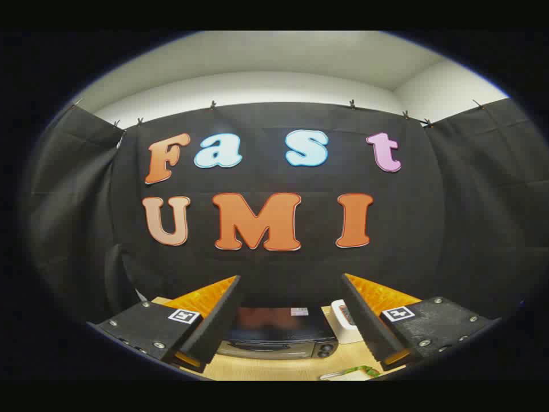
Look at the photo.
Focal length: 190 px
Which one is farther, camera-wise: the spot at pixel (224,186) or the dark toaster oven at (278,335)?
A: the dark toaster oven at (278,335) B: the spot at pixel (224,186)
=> B: the spot at pixel (224,186)
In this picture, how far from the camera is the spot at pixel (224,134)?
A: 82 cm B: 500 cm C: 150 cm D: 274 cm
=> A: 82 cm
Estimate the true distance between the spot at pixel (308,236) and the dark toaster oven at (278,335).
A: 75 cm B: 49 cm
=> B: 49 cm
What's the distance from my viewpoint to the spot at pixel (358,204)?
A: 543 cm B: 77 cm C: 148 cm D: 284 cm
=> B: 77 cm
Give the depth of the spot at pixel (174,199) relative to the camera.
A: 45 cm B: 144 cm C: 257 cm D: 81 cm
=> D: 81 cm
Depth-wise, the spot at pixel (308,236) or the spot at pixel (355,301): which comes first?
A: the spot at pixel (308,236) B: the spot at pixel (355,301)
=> B: the spot at pixel (355,301)
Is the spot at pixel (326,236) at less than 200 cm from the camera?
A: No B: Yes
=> B: Yes
